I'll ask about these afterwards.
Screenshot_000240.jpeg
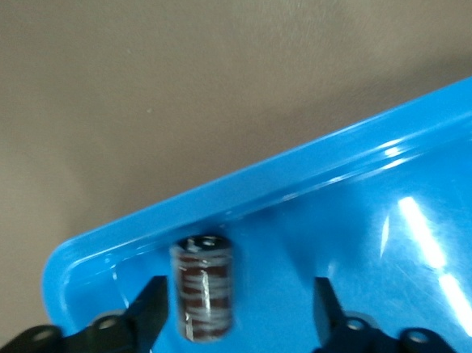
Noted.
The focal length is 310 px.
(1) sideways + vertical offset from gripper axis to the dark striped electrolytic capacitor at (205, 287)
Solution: Left: 0.6 inches; up: 0.5 inches.
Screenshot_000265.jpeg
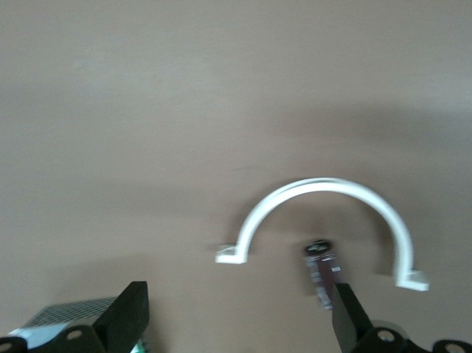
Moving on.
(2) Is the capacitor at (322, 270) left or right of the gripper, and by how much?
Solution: Right: 2.7 inches.
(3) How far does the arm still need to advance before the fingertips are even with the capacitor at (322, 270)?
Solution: Approximately 5.0 inches.
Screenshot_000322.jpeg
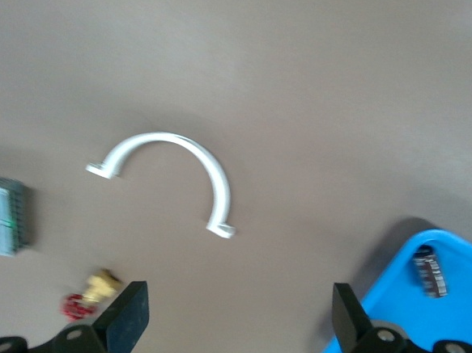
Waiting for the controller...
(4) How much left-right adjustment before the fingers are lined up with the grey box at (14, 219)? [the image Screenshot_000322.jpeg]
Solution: Left: 12.7 inches.
